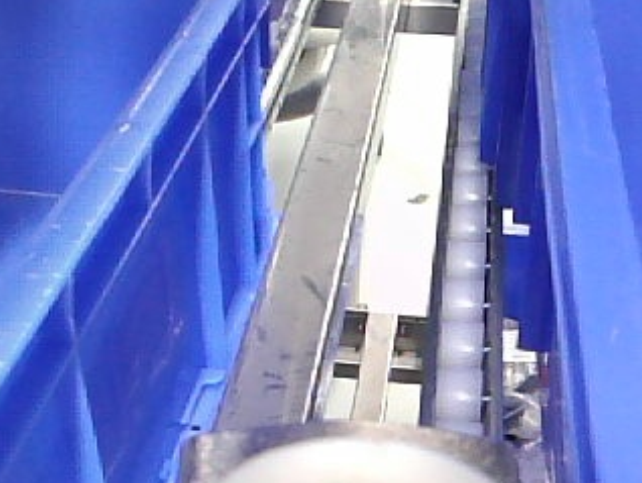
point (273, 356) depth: 44.1 centimeters
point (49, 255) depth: 25.5 centimeters
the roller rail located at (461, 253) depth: 53.6 centimeters
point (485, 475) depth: 9.5 centimeters
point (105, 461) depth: 31.7 centimeters
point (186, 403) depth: 43.1 centimeters
